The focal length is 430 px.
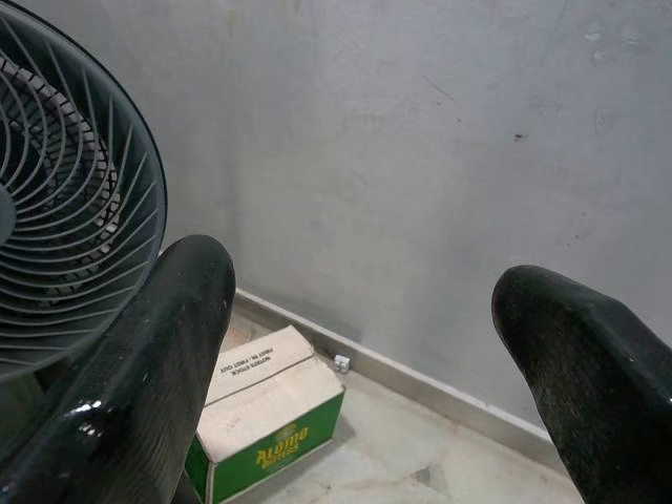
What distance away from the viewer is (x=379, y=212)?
2.670 feet

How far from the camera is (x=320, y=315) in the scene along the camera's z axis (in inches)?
40.10

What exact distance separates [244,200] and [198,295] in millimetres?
893

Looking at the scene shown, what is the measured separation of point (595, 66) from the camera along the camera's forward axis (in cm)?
55.3

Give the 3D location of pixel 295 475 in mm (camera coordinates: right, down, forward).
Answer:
(-89, 443, 852)

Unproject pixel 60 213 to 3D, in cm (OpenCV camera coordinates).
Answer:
(-19.9, -2.9, 30.1)

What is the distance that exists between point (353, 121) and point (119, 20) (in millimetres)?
542

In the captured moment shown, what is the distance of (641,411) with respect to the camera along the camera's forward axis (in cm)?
5.8

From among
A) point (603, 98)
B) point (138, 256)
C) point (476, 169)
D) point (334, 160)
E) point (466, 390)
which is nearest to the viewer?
point (138, 256)

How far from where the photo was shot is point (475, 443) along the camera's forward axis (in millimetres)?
939

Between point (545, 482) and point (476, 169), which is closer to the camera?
point (476, 169)

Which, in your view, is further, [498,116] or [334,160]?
[334,160]

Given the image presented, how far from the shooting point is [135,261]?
0.340 meters

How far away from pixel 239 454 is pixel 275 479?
0.165m

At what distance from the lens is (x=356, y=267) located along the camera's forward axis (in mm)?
897

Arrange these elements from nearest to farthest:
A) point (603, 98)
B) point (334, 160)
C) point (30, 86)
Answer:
point (30, 86) < point (603, 98) < point (334, 160)

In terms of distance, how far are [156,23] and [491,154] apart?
2.243 ft

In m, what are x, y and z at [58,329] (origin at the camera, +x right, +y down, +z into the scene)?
(-0.211, 0.056, 0.317)

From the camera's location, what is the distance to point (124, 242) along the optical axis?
0.333 m

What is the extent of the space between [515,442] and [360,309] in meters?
0.442

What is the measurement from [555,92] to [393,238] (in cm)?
36.7

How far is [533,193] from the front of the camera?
667 millimetres

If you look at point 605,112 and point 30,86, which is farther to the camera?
point 605,112
